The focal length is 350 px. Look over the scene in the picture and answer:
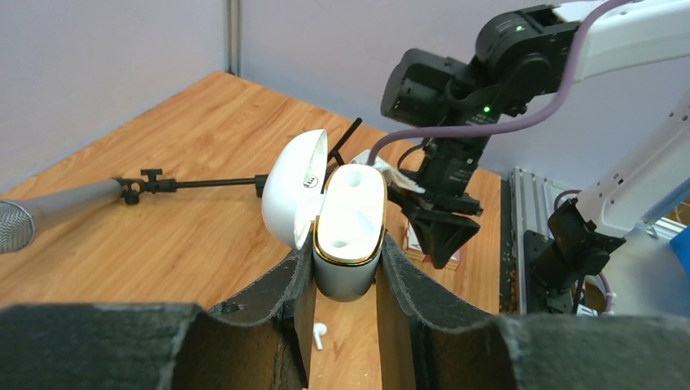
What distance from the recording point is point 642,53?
1.005ft

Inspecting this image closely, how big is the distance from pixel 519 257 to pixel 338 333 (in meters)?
0.36

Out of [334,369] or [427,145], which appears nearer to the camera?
[427,145]

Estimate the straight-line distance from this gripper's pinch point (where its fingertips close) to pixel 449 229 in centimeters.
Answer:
27.7

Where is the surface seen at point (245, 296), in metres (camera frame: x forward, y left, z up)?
(0.083, 0.025, -0.023)

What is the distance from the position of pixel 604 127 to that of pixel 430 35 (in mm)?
400

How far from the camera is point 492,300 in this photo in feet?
1.74

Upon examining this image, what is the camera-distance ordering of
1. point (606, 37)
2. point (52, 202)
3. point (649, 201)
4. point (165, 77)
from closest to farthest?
point (606, 37)
point (52, 202)
point (649, 201)
point (165, 77)

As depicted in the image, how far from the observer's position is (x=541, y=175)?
2.658 ft

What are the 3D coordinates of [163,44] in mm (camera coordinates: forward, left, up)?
(653, 353, 289)

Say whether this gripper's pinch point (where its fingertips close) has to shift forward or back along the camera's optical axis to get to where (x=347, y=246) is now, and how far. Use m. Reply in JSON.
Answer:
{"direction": "back", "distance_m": 0.041}

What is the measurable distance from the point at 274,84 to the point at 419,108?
0.63 m

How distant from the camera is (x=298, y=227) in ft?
0.37

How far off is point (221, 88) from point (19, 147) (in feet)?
1.28

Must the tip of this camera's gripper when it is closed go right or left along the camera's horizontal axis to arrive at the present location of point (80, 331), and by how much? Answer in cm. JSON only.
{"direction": "left", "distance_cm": 2.4}

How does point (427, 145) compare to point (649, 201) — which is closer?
point (427, 145)

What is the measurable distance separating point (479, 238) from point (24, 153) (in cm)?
71.2

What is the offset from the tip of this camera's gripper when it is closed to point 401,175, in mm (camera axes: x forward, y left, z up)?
(211, -53, 40)

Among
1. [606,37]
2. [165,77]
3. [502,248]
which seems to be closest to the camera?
[606,37]

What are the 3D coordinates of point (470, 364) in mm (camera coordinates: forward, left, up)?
(47, -16, -22)

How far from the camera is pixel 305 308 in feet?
0.32

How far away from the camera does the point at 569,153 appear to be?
760mm

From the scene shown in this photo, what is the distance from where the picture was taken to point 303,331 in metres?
0.09

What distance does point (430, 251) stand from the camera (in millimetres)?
424

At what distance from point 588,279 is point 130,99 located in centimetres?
86.9

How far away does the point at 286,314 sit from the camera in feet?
0.24

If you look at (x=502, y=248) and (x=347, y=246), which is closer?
(x=347, y=246)
